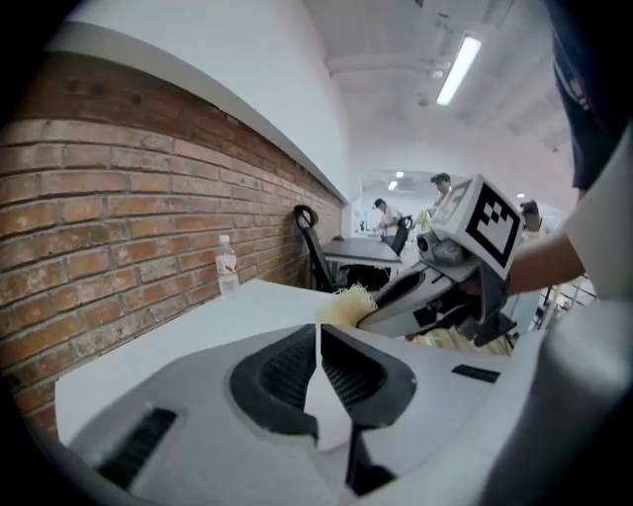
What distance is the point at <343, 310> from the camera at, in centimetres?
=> The camera is 15.6 cm from the point at <343, 310>.
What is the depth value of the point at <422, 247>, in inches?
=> It's roughly 6.2 in from the lens.
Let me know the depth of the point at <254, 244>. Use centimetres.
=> The camera is 69.4 cm from the point at <254, 244>.
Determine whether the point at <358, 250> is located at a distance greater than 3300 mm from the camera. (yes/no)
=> No
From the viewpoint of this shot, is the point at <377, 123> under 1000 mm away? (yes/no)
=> No
